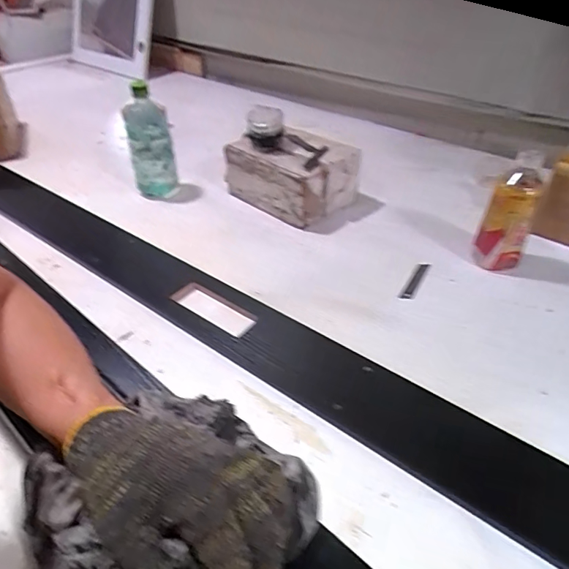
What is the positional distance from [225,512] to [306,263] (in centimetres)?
51.2

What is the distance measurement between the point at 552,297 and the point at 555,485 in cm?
31.3

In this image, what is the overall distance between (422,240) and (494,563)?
1.578 feet

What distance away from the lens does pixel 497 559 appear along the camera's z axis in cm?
38.5

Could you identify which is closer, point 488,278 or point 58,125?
point 488,278

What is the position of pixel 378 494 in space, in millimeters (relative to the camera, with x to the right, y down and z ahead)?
(91, 202, 428)

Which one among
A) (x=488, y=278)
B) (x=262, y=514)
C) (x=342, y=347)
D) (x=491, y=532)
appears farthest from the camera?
(x=488, y=278)

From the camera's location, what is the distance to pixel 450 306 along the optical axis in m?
0.64

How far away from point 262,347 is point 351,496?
0.21 m

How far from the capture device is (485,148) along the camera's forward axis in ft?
3.62

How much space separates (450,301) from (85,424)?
1.701 ft

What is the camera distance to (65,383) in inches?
12.80

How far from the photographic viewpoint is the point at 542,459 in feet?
1.46

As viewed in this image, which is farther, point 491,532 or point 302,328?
point 302,328

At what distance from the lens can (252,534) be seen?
0.785 ft

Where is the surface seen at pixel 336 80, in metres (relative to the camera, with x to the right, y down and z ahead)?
(0.137, -0.541, 1.179)

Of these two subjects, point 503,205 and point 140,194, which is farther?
point 140,194

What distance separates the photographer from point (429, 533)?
401mm

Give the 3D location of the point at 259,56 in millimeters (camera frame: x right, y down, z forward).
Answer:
(-74, -667, 1299)

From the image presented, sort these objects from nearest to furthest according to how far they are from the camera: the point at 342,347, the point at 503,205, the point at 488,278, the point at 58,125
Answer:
the point at 342,347
the point at 503,205
the point at 488,278
the point at 58,125

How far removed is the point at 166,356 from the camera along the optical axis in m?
0.57

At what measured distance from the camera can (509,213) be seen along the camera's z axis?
0.63 m

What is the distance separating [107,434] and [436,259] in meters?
0.58
